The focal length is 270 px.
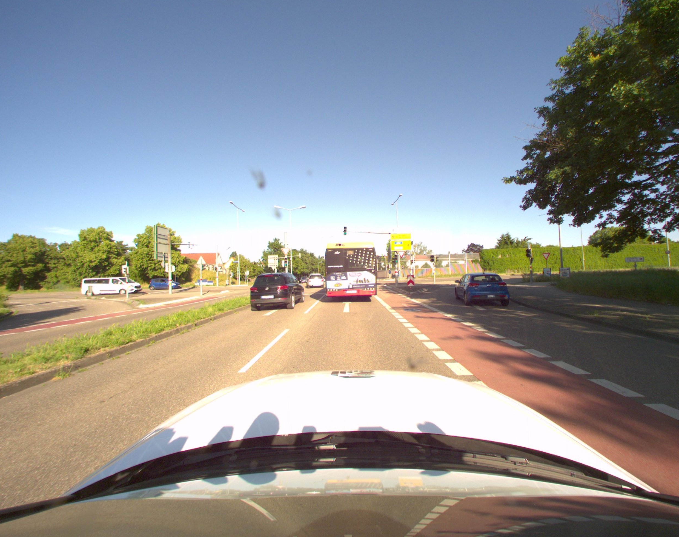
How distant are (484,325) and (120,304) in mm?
23789

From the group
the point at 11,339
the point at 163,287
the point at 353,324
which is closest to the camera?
the point at 353,324

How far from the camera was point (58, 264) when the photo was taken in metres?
55.4

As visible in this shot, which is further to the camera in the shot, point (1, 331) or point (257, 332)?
point (1, 331)

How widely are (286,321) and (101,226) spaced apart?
213 ft

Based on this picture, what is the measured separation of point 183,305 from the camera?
55.2ft

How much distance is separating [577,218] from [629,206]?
2.36 metres

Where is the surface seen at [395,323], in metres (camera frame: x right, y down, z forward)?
(1.68, 1.61, 7.90)

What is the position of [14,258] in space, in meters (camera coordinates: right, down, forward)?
(-57.68, -1.74, 49.64)

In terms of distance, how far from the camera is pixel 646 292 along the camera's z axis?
9.74 metres

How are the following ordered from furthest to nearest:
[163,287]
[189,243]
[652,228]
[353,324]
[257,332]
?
[163,287] > [189,243] > [652,228] > [353,324] > [257,332]

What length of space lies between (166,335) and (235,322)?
2.11 metres

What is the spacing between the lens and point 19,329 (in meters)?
10.8

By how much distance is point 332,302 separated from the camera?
1346cm

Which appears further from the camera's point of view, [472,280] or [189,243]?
[189,243]

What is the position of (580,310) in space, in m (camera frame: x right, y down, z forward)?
(7.93, 1.38, 8.40)

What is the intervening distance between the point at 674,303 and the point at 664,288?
69 centimetres

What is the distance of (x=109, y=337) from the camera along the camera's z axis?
255 inches

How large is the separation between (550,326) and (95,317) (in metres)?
18.3

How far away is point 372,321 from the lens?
8.23 metres

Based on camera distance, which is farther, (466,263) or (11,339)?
(466,263)

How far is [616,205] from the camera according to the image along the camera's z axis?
12.2 metres

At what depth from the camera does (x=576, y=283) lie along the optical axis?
14.2 meters
